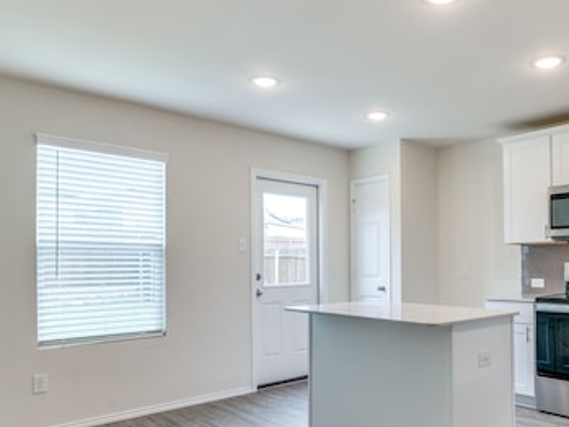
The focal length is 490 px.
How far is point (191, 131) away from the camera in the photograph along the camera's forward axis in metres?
4.54

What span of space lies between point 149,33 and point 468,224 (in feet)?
11.5

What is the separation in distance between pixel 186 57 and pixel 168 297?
6.39 feet

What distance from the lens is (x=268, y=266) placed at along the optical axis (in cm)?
491

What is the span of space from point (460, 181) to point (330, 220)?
1.47m

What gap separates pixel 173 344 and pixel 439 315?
7.99 ft

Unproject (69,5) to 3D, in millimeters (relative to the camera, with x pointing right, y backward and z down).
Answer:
(-1004, -2721, -985)

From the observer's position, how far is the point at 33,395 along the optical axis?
3636 millimetres

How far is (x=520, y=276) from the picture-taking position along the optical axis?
4410 millimetres

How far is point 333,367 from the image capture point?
316cm

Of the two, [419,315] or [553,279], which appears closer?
[419,315]

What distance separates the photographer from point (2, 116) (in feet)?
12.3

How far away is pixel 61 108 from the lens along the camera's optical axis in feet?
13.0

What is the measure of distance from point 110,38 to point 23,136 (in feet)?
3.91

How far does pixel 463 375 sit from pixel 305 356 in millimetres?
2780

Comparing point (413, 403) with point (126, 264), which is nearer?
point (413, 403)

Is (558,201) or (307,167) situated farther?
(307,167)

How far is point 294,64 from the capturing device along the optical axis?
3.25 metres

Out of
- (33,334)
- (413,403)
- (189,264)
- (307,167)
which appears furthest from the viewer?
(307,167)

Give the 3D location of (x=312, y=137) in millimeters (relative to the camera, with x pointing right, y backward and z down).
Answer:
(308, -5096, -748)

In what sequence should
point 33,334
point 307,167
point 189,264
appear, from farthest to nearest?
point 307,167
point 189,264
point 33,334

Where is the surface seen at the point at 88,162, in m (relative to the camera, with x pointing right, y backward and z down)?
(-1.41, -4.05, -0.36)

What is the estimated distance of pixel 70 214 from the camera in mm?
3927
